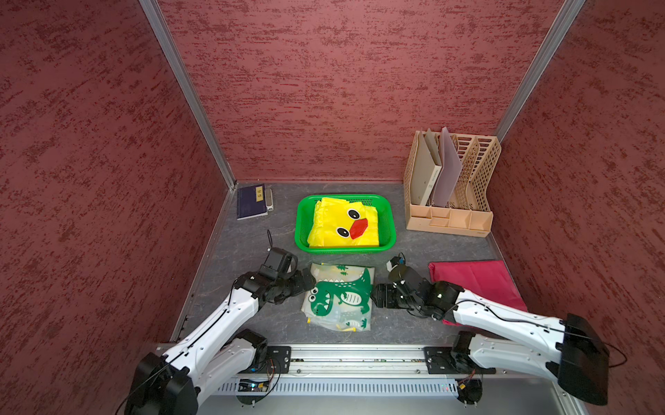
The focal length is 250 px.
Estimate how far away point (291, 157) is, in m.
1.151
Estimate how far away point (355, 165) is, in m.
1.188
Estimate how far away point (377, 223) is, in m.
1.043
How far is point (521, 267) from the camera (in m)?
0.934
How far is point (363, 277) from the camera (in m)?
0.880
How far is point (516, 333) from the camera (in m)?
0.469
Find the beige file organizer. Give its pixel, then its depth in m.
(448, 181), 1.020 m
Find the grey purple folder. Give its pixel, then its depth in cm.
(451, 166), 95.2 cm
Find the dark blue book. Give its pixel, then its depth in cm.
(251, 201), 114.3 cm
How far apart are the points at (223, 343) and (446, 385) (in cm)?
63.1
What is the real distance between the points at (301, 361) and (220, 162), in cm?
88.3
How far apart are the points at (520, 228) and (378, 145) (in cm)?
63.9
